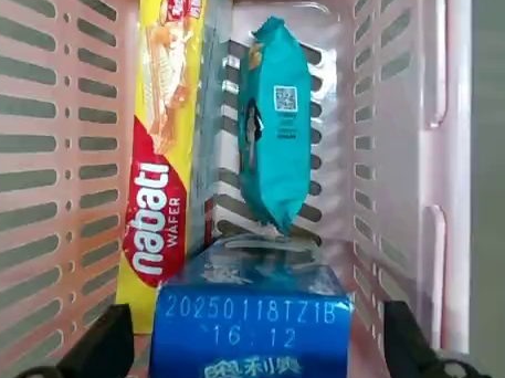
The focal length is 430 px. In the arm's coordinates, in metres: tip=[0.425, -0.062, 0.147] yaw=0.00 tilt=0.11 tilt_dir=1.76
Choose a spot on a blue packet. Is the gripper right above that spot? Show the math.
Blue packet: pixel (251, 336)
Where the gripper would land: (262, 305)
Gap right in the picture ≈ 0.000 m
Gap up in the picture ≈ 0.002 m
Picture right, in the arm's axes = (cos(yaw), sin(yaw)) = (cos(0.00), sin(0.00)) = (1.000, 0.000)
Picture up, in the arm's axes = (-sin(yaw), cos(yaw)) = (0.000, 1.000)
Move = gap right × picture right + gap up × picture up = 0.000 × (1.000, 0.000) + 0.002 × (0.000, 1.000) = (0.000, 0.002) m
New position = tip + move = (0.425, -0.062) + (0.000, 0.002) = (0.425, -0.060) m
Length of the move = √(0.000² + 0.002²) = 0.002 m
Lined up (within 0.02 m)? 0.002 < 0.02, so yes
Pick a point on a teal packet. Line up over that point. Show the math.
Teal packet: pixel (275, 76)
Where the gripper would land: (262, 305)
Gap right in the picture ≈ 0.002 m
Gap up in the picture ≈ 0.100 m
Picture right, in the arm's axes = (cos(yaw), sin(yaw)) = (cos(0.00), sin(0.00)) = (1.000, 0.000)
Picture up, in the arm's axes = (-sin(yaw), cos(yaw)) = (0.000, 1.000)
Move = gap right × picture right + gap up × picture up = 0.002 × (1.000, 0.000) + 0.100 × (0.000, 1.000) = (0.002, 0.100) m
New position = tip + move = (0.425, -0.062) + (0.002, 0.100) = (0.427, 0.038) m
Length of the move = √(0.002² + 0.100²) = 0.100 m
Lined up already (within 0.02 m)? 0.100 ≥ 0.02, so no
